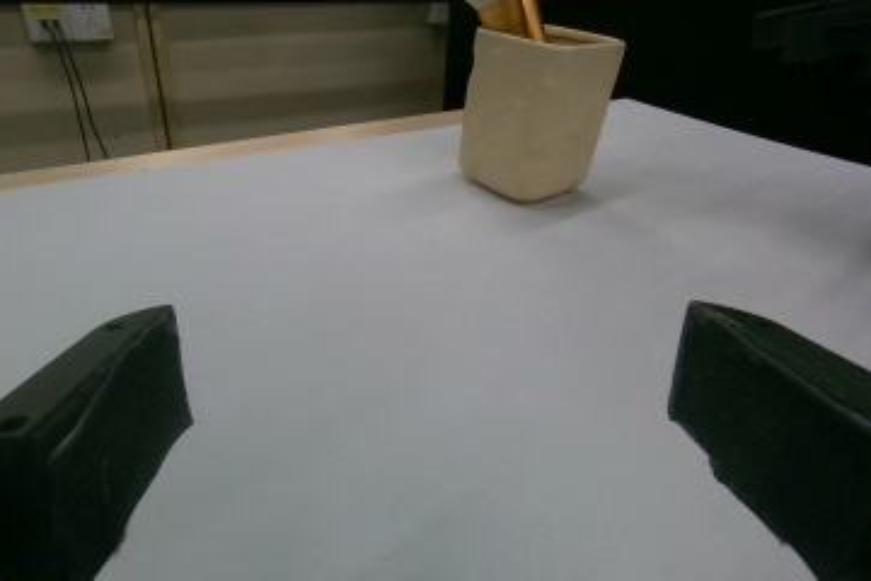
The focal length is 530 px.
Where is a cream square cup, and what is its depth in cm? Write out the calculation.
Pixel: (538, 112)
Edges: (467, 101), (600, 124)
Span in the image = sqrt((600 - 467)**2 + (124 - 101)**2) = 135 px
Actual span ~ 9.5 cm
Depth = focal length * actual span / span in the image = 530 * 9.5 / 135 = 37.3 cm
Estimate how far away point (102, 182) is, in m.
0.377
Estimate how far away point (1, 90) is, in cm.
117.7
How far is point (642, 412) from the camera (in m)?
0.221
